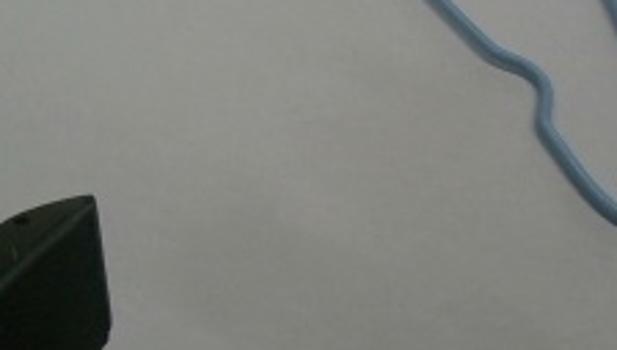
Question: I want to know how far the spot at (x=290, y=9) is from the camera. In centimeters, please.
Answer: The spot at (x=290, y=9) sits about 24.6 cm away.

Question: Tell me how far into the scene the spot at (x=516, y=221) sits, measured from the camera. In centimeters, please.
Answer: Depth: 18.2 cm.

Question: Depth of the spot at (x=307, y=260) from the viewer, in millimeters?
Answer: Maybe 187 mm.

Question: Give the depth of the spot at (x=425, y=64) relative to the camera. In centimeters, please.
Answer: Roughly 22.0 cm from the viewpoint.

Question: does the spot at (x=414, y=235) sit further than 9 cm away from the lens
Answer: yes

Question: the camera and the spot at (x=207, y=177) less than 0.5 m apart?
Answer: yes

